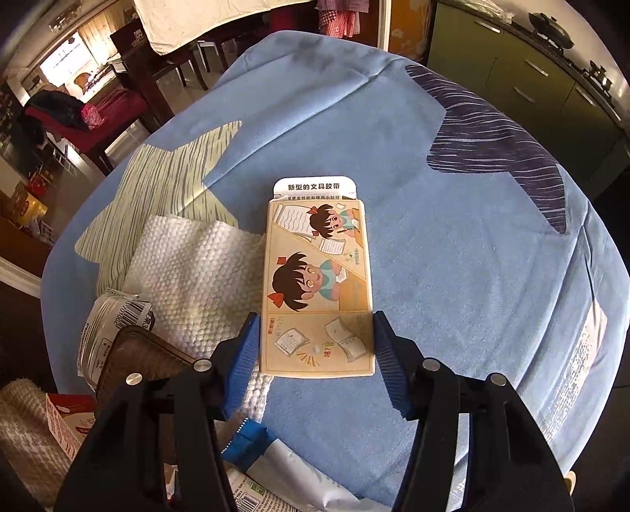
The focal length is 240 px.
1. Given point (327, 145) and the point at (197, 276), return the one closer to the camera.
the point at (197, 276)
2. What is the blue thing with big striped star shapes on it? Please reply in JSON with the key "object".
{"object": "tablecloth"}
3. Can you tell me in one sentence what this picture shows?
A black two-fingered gripper is positioned around a cartoon-illustrated box on a table with a blue star-patterned cloth, with other household items nearby and a home interior behind.
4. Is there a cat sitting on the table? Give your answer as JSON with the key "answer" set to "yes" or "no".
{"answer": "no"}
